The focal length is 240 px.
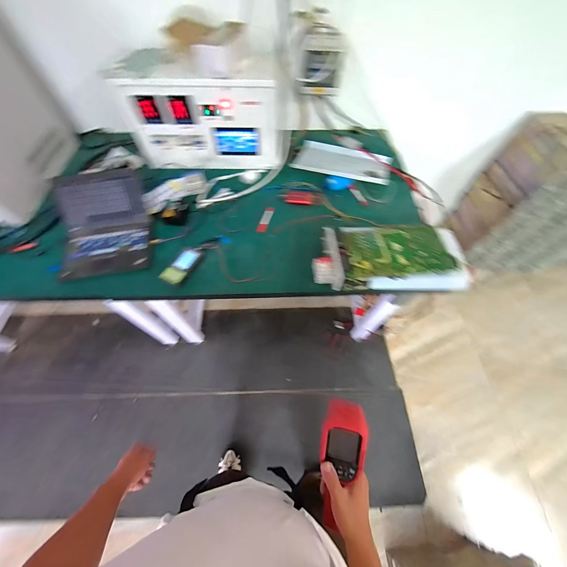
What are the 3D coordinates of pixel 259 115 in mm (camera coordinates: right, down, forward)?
(-96, -672, 970)

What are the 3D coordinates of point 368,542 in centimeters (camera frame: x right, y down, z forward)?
(13.3, 40.4, 37.9)

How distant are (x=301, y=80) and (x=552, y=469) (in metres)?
2.350

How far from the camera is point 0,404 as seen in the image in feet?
4.596

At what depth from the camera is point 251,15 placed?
884 mm

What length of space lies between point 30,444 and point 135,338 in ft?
2.312

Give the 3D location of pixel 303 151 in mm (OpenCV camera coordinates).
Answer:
(97, -655, 1201)

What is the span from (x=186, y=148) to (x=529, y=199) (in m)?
1.787

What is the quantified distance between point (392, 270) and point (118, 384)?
1626 mm

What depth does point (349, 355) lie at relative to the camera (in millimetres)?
1525

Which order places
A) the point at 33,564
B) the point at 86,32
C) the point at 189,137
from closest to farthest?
the point at 33,564 → the point at 189,137 → the point at 86,32

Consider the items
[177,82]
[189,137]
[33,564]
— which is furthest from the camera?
[189,137]

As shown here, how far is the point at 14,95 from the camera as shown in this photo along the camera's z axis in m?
0.940

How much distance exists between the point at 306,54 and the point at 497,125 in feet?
4.342

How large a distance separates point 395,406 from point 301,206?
121.3cm

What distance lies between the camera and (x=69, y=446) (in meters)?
1.329

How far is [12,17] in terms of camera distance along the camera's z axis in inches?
40.29

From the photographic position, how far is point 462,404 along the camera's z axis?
54.08 inches

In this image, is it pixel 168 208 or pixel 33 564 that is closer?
pixel 33 564

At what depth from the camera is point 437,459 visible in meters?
1.288

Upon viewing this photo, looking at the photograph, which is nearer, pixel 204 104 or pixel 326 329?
pixel 204 104

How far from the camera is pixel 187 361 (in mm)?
1536

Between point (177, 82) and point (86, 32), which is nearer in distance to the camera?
point (177, 82)
